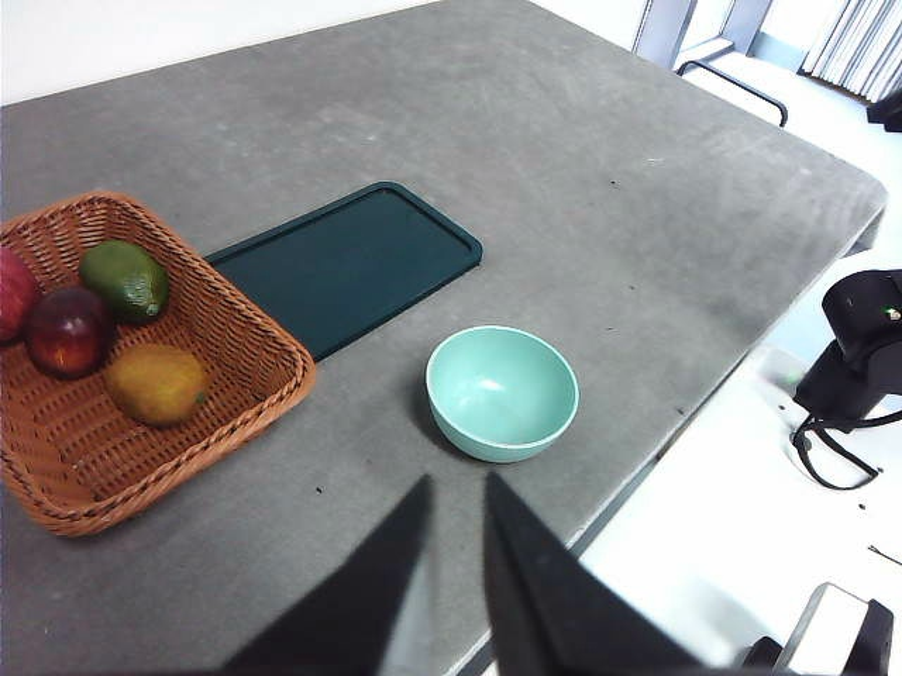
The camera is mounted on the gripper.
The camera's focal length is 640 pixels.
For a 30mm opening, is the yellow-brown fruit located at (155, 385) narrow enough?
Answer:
no
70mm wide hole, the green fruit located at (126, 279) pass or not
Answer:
yes
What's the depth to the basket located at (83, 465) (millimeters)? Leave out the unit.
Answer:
444
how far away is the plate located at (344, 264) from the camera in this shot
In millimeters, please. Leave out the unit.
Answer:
633
